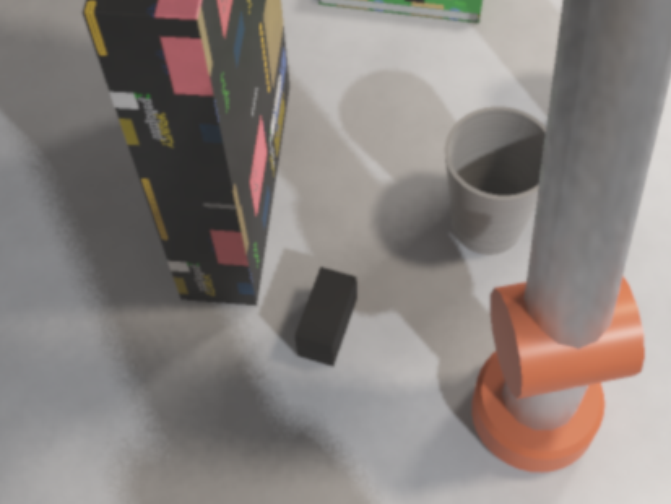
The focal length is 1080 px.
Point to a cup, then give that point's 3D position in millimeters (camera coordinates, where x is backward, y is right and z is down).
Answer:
(493, 168), at (-779, 114, -61)

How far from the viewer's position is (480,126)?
74.0 cm

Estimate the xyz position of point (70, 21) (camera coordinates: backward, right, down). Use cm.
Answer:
(-90.2, -22.5, -19.6)

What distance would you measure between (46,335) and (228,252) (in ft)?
0.53

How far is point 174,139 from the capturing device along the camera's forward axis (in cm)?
58.8

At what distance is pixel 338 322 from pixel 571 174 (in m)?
0.28

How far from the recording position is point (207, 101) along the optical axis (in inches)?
21.80

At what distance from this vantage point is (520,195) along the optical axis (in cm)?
69.6

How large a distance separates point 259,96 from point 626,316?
0.27m

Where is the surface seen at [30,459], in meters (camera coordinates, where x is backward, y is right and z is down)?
(-0.721, -0.204, 0.138)

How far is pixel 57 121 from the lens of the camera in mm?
853

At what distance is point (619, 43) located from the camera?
1.350ft

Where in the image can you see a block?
(327, 316)

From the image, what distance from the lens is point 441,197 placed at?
0.81 metres

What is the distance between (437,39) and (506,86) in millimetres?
72

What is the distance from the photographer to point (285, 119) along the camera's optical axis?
84.5cm
